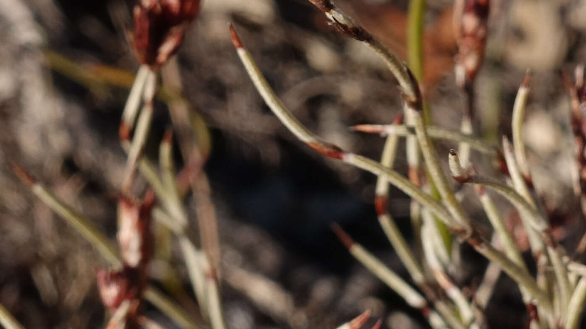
In the real scene, the wiry stem at <329, 146> and point <472, 54> are separated by 24 millimeters, point to point.
The estimated depth of the wiry stem at <329, 146> from the camera is 73 millimeters.
The distance between the camera and point <140, 247> comes out to 88 millimeters.
The range from the camera to point <472, 54> is 92 millimeters.
